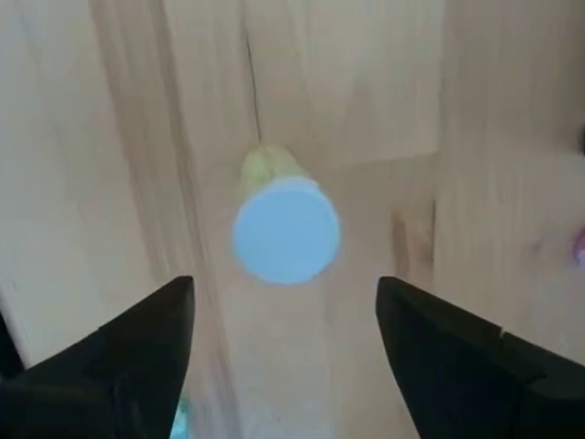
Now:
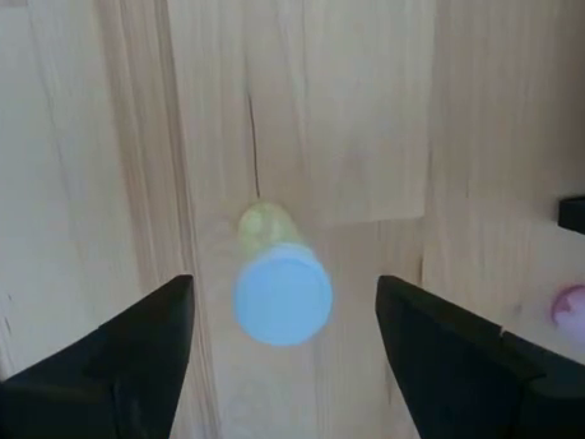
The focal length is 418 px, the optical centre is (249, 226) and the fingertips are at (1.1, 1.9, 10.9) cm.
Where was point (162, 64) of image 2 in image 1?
[150, 2]
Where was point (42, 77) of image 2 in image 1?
[23, 18]
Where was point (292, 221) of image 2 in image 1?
[297, 162]
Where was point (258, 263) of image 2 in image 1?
[260, 197]
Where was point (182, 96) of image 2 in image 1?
[174, 34]
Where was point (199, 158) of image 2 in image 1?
[195, 103]
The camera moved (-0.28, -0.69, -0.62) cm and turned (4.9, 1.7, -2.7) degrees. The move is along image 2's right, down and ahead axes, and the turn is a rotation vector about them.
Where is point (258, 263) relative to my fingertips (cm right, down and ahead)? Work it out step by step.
In image 1: (260, 197)
Lens distortion: small
Without the rotation = (260, 197) rotated by (-4.9, -1.7, 2.7) degrees = (248, 233)
Shift in y = 233 − 263 = -30 px
Pixels from centre = 233 − 226 = 7 px
Depth = (focal length × move down − pixels from centre × move ahead) / shift = (418 × (-0.69) − 7 × (-0.62)) / (-30) = (-288.42 − (-4.34)) / (-30) = -284.08 / (-30) = 9.5 cm
Right of the camera = (x − centre x) × depth / focal length = (258 − 249) × 9.5 / 418 = 0.2 cm
Down from the camera = (y − centre y) × depth / focal length = (263 − 226) × 9.5 / 418 = 0.8 cm
Offset = (right, down, depth) − fingertips = (0.2, 0.8, 9.5) − (1.1, 1.9, 10.9) = (-0.9, -1.1, -1.4) cm
Between the fingers? maybe
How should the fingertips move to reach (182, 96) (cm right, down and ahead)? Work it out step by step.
In image 1: (174, 34)
Lens distortion: small
Without the rotation = (174, 34) rotated by (-4.9, -1.7, 2.7) degrees = (172, 71)
Shift in y = 71 − 96 = -25 px
Pixels from centre = 71 − 226 = -155 px
Depth = (focal length × move down − pixels from centre × move ahead) / shift = (418 × (-0.69) − (-155) × (-0.62)) / (-25) = (-288.42 − 96.1) / (-25) = -384.52 / (-25) = 15.4 cm
Right of the camera = (x − centre x) × depth / focal length = (182 − 249) × 15.4 / 418 = -2.5 cm
Down from the camera = (y − centre y) × depth / focal length = (96 − 226) × 15.4 / 418 = -4.8 cm
Offset = (right, down, depth) − fingertips = (-2.5, -4.8, 15.4) − (1.1, 1.9, 10.9) = (-3.6, -6.7, 4.5) cm
Between the fingers? no
